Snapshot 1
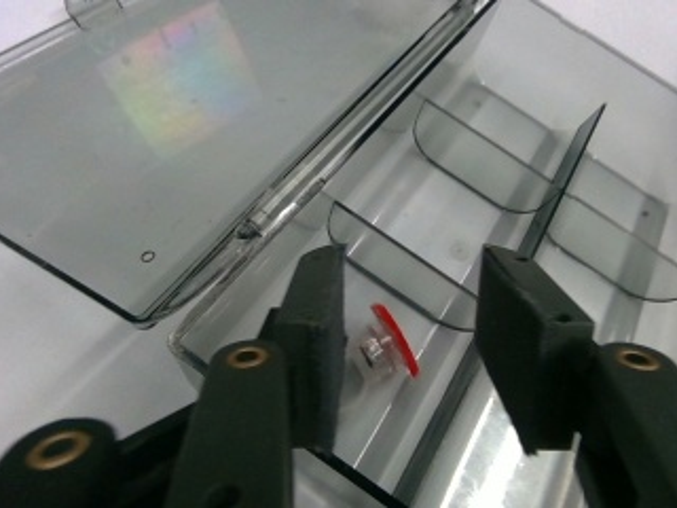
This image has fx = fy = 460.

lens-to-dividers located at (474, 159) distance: 171 millimetres
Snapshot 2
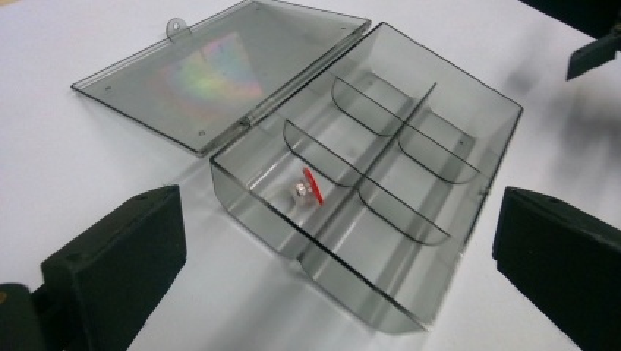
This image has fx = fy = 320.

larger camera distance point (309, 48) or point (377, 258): point (309, 48)
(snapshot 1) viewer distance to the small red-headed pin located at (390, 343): 145 millimetres
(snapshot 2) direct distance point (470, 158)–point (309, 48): 163 millimetres
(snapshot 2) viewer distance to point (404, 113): 262 millimetres
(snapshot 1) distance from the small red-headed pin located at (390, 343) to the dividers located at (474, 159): 78 millimetres
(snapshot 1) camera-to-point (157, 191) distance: 156 millimetres
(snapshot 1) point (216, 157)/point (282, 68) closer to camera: point (216, 157)
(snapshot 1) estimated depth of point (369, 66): 204 millimetres
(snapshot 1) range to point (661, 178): 194 millimetres
